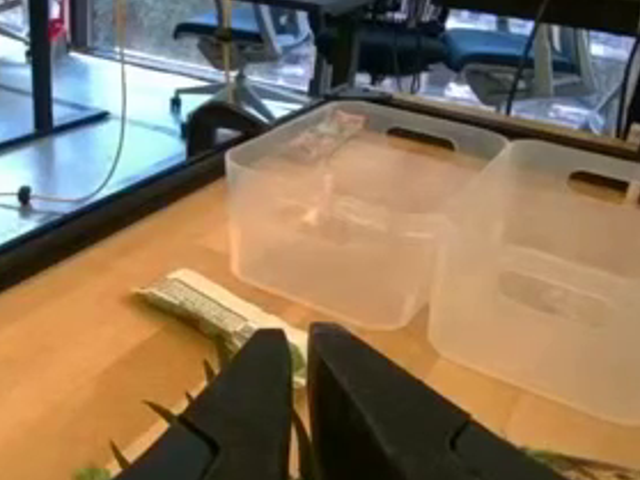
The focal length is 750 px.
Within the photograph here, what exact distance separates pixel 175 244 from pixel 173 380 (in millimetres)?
154

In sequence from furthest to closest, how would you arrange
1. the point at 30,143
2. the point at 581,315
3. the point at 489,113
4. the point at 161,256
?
1. the point at 30,143
2. the point at 489,113
3. the point at 161,256
4. the point at 581,315

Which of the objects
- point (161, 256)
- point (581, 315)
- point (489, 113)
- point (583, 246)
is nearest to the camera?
point (581, 315)

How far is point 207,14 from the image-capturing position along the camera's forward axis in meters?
3.176

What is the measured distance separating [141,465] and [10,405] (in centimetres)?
31.9

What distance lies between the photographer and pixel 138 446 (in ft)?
1.104

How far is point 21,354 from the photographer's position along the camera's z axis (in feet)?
1.259

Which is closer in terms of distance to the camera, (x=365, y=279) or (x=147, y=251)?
(x=365, y=279)

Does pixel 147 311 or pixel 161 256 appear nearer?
pixel 147 311

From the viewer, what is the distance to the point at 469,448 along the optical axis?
70mm

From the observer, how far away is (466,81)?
277.5cm

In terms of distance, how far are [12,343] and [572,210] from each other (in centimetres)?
41.9

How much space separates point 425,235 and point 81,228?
24.0 centimetres

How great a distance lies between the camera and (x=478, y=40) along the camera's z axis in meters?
2.633

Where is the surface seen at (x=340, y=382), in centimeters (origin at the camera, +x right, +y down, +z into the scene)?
(0.2, 1.6, 8.5)

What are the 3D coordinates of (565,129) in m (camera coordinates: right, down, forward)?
(0.263, -0.121, 0.856)

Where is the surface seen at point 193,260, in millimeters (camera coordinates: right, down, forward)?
(-87, 14, 501)

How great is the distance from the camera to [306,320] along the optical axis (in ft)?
1.468

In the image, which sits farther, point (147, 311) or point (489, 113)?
point (489, 113)

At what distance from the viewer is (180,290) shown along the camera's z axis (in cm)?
43.8

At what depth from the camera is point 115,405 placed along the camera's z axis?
35.9 centimetres

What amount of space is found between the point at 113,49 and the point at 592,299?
11.235 ft
